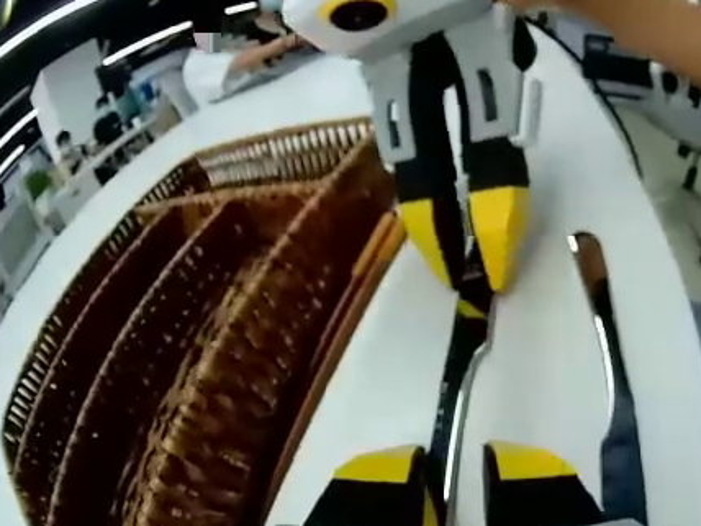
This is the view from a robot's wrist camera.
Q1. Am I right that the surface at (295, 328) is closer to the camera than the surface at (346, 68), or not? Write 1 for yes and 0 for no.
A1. 1

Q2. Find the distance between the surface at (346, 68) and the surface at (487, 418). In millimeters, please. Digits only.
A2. 898

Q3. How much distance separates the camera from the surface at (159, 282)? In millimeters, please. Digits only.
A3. 179

